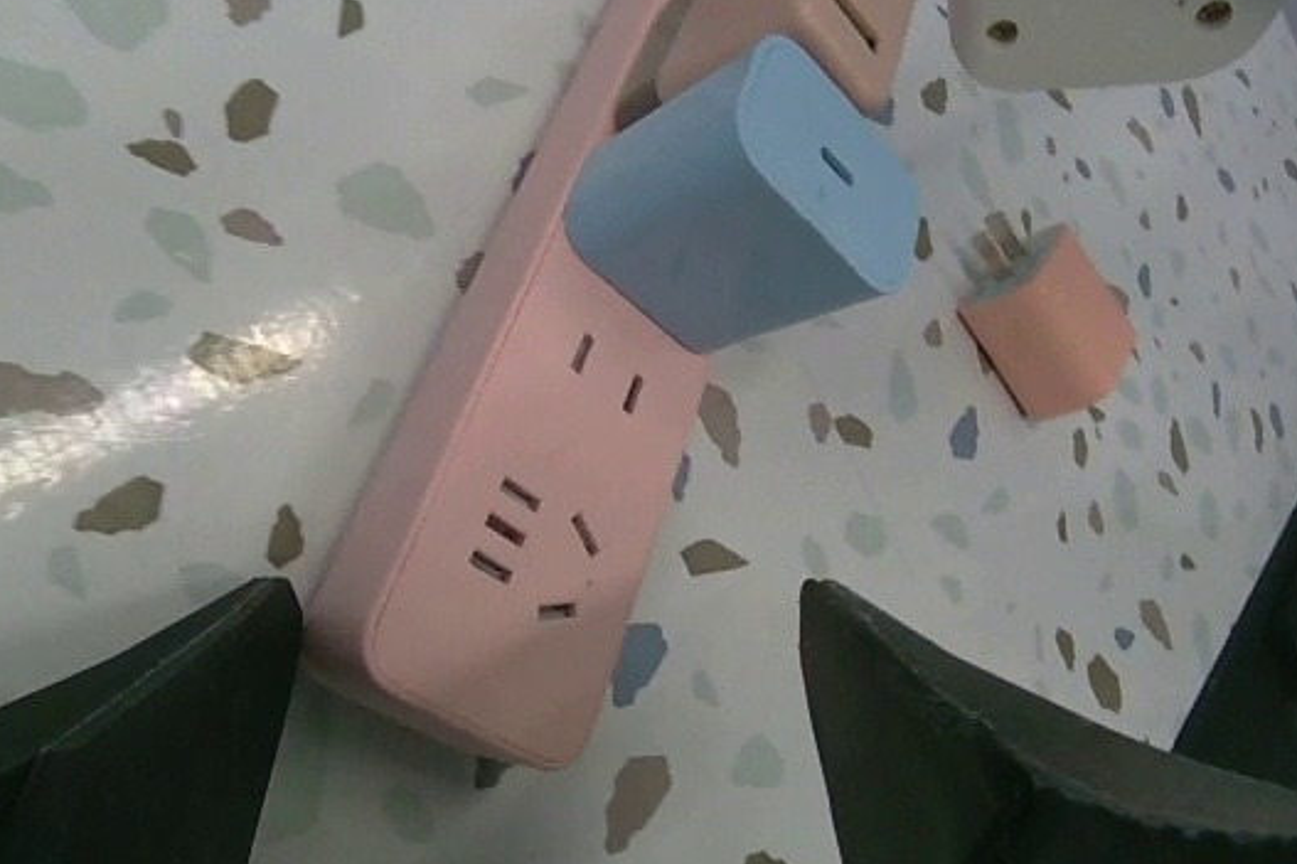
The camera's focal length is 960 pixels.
Query: If you listed the objects in the order a Hebrew reader scans a line, which comes first, the pale blue rounded block at (x=744, y=212) or the pink power strip at (x=471, y=611)?
Result: the pale blue rounded block
Query: If sunlight bounced off a mirror at the pale blue rounded block at (x=744, y=212) and landed on the pink power strip at (x=471, y=611), which way in the frame would the reflected light travel, left or right?
Result: left
